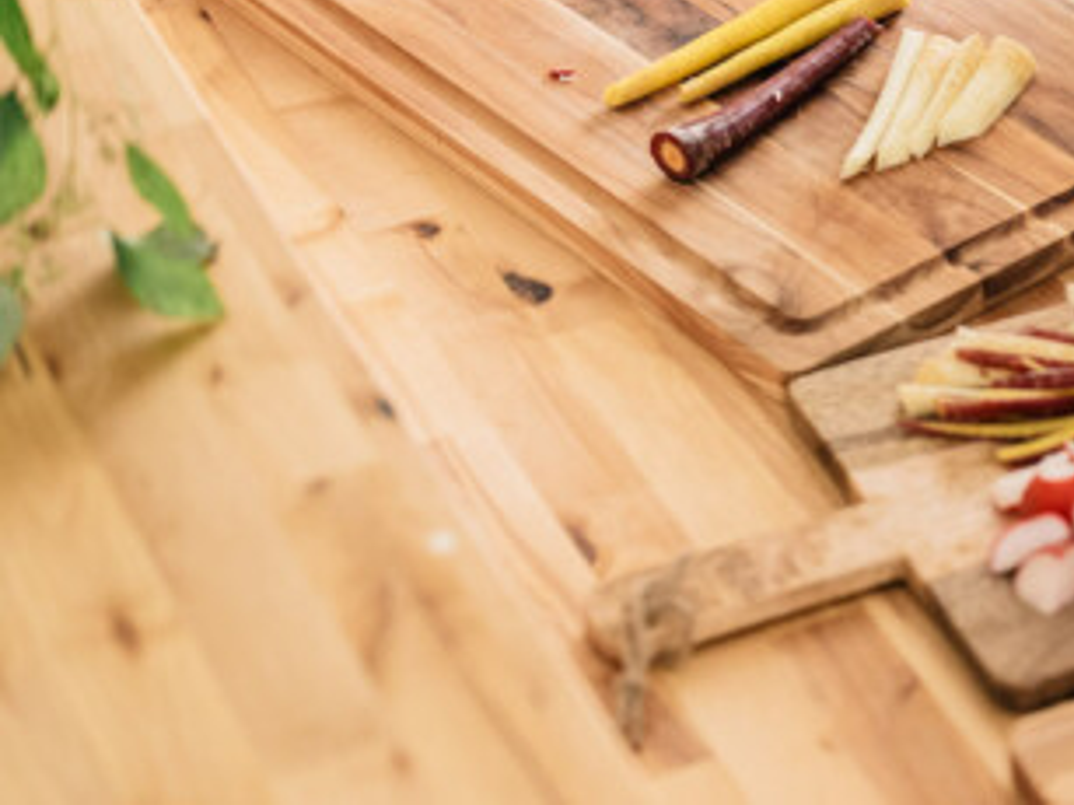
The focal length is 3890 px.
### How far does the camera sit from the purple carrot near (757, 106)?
6.6 feet

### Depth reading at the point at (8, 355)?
5.4 feet

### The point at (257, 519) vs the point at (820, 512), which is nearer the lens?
the point at (257, 519)

